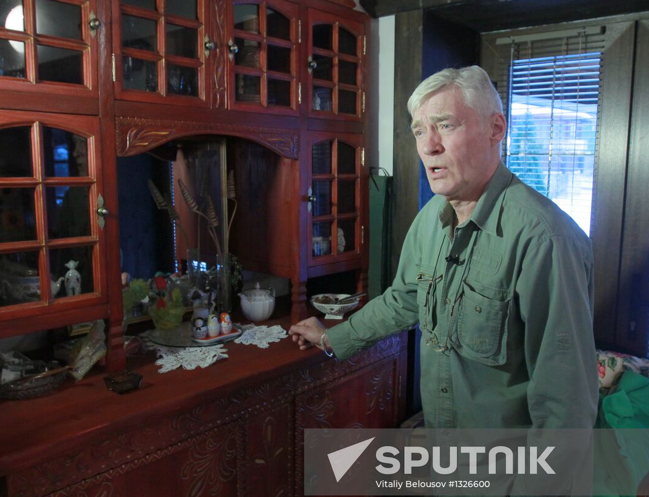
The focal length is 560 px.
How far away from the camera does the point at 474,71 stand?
1.47m

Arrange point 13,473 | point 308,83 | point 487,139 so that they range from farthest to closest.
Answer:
point 308,83
point 487,139
point 13,473

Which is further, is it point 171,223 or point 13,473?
point 171,223

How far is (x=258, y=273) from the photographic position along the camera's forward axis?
2.60 m

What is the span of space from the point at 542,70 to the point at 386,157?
80 cm

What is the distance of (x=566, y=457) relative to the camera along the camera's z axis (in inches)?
52.3

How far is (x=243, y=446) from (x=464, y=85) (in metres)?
1.24

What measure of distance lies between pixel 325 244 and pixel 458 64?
109cm

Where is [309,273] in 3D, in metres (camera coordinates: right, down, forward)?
(-0.06, 0.10, 2.31)

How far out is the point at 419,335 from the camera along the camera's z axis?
2.61 m

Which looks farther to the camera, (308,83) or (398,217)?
(398,217)

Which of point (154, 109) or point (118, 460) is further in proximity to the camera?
point (154, 109)

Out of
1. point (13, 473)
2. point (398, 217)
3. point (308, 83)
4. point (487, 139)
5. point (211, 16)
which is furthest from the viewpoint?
point (398, 217)

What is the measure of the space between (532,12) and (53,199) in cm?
207

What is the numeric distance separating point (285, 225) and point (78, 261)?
0.90m

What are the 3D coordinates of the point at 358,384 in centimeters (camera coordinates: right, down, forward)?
(13, 53, 222)

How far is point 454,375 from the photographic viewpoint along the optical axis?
152 cm

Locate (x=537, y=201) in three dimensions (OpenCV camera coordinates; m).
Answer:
(0.52, -0.12, 1.40)

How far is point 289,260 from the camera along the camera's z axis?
228 centimetres

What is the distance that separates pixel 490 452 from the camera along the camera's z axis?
146cm

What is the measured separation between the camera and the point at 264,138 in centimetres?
205

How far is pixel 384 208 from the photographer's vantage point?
2587 mm

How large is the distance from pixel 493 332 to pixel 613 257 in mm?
1354
